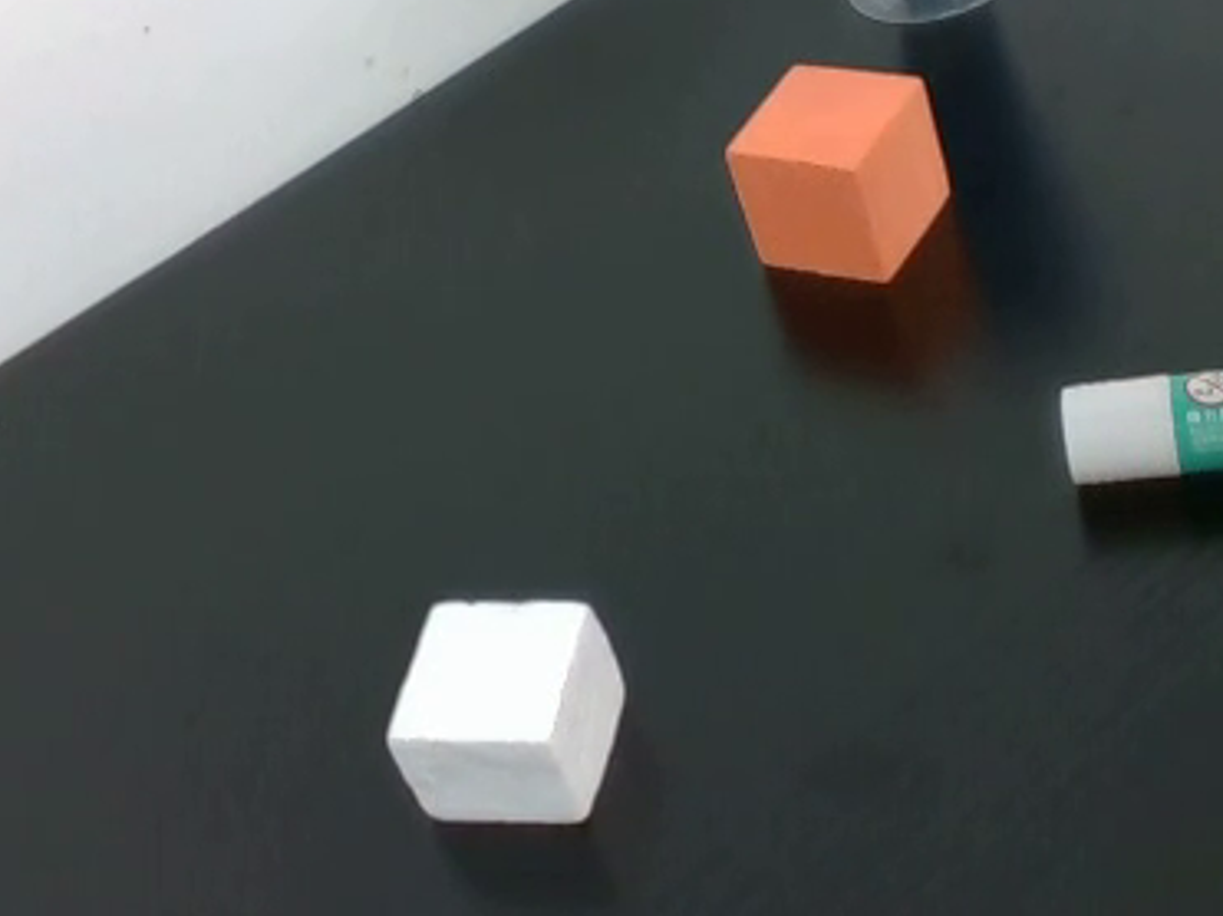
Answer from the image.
If this image were a map with north pointing up, which of the orange block at column 838, row 169 or the white cube at column 502, row 729 would lie further north?
the orange block

Which side of the orange block at column 838, row 169 do I nudge, right or left, so it ends up farther from the middle of the image?
left

To centre the orange block at column 838, row 169 in view, should the wrist camera pan right or left?
right

